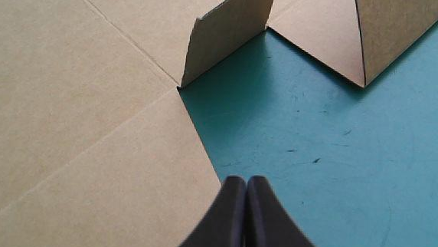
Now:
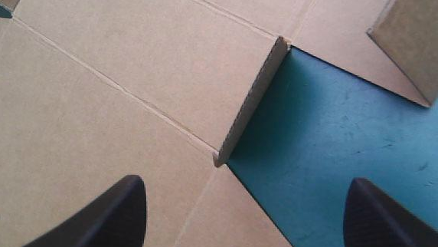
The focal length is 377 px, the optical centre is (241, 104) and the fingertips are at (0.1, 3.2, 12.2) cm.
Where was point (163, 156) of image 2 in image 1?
[119, 73]
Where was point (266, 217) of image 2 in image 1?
[198, 141]
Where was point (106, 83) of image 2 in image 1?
[90, 9]
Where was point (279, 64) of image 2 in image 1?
[253, 35]
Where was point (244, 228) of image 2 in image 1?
[174, 144]
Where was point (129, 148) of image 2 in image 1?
[87, 60]
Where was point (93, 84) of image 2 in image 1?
[77, 7]
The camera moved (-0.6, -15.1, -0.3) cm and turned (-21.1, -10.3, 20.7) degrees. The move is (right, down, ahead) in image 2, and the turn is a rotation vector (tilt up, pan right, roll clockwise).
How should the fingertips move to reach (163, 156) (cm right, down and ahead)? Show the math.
Same point in image 1: (119, 73)
Lens distortion: small
Corrected for the turn = (119, 73) rotated by (21.1, 10.3, -20.7) degrees = (154, -33)
Shift in y = -33 − 156 = -189 px
Pixels from centre = -33 − 104 = -137 px
Depth = (focal length × move down − pixels from centre × move ahead) ÷ shift = (377 × (-15.1) − (-137) × (-0.3)) ÷ (-189) = (-5692.7 − 41.1) ÷ (-189) = -5733.8 ÷ (-189) = 30.3 cm
Right of the camera = (x − centre x) × depth ÷ focal length = (163 − 241) × 30.3 ÷ 377 = -6.3 cm
Down from the camera = (y − centre y) × depth ÷ focal length = (156 − 104) × 30.3 ÷ 377 = 4.2 cm
From the fingertips = (right, down, depth) − fingertips = (-6.3, 4.2, 30.3) − (0.1, 3.2, 12.2) = (-6.4, 1.0, 18.1) cm
Between the fingers? no
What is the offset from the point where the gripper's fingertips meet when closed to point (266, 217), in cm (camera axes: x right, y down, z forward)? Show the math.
Same point in image 1: (198, 141)
Lens distortion: small
Corrected for the turn = (198, 141) rotated by (21.1, 10.3, -20.7) degrees = (256, 3)
Shift in y = 3 − 217 = -214 px
Pixels from centre = 3 − 104 = -101 px
Depth = (focal length × move down − pixels from centre × move ahead) ÷ shift = (377 × (-15.1) − (-101) × (-0.3)) ÷ (-214) = (-5692.7 − 30.3) ÷ (-214) = -5723 ÷ (-214) = 26.7 cm
Right of the camera = (x − centre x) × depth ÷ focal length = (266 − 241) × 26.7 ÷ 377 = 1.8 cm
Down from the camera = (y − centre y) × depth ÷ focal length = (217 − 104) × 26.7 ÷ 377 = 8.0 cm
From the fingertips = (right, down, depth) − fingertips = (1.8, 8.0, 26.7) − (0.1, 3.2, 12.2) = (1.7, 4.8, 14.5) cm
Between the fingers? no
